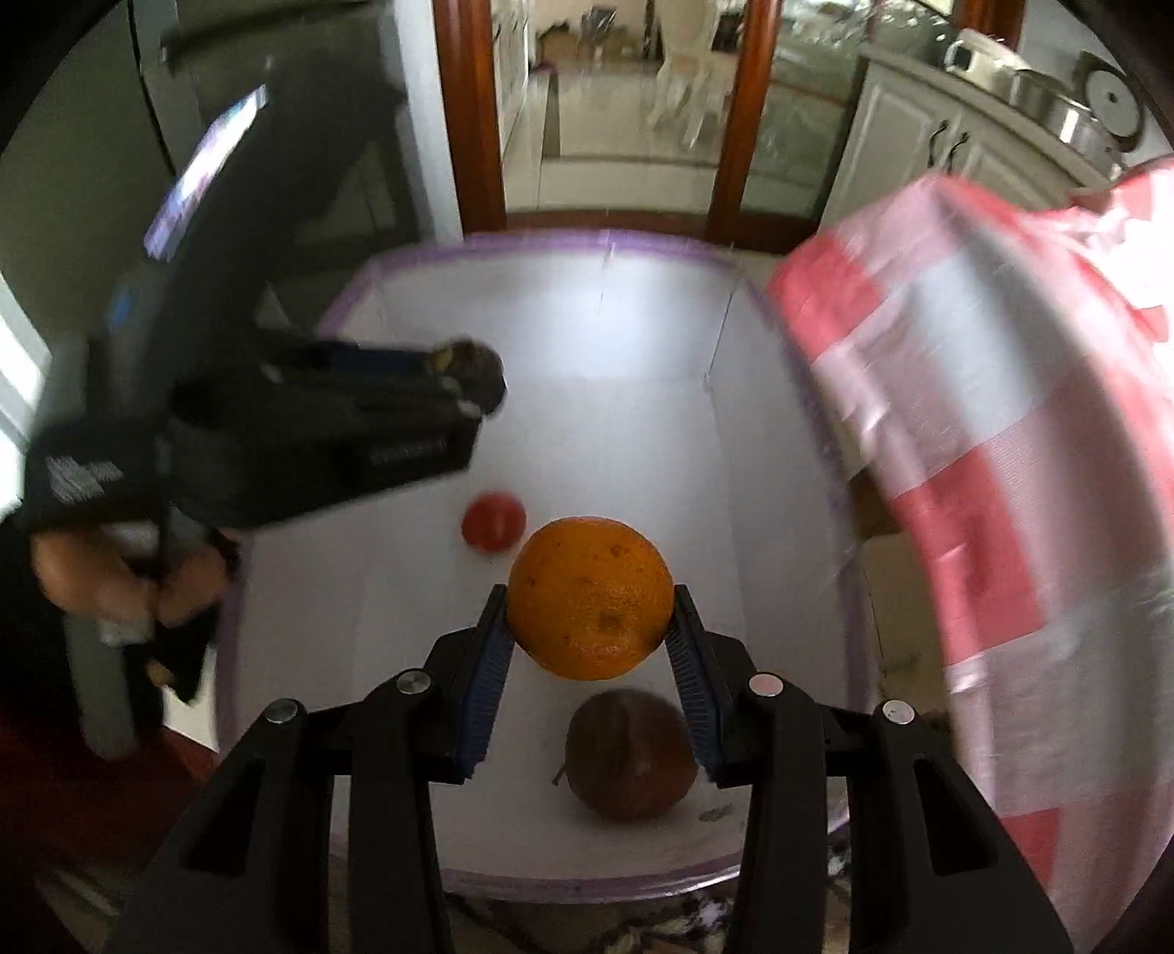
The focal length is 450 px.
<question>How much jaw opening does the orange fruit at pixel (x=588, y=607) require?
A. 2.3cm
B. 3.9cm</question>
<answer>B</answer>
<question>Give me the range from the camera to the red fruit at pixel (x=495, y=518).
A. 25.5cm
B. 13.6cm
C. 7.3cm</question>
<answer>A</answer>
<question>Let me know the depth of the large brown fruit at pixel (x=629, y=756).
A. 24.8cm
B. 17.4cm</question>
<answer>B</answer>
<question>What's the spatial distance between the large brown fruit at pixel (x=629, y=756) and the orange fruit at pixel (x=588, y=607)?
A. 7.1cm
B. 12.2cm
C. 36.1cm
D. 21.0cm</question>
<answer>B</answer>
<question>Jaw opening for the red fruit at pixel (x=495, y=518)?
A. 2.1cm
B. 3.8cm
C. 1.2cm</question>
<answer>B</answer>
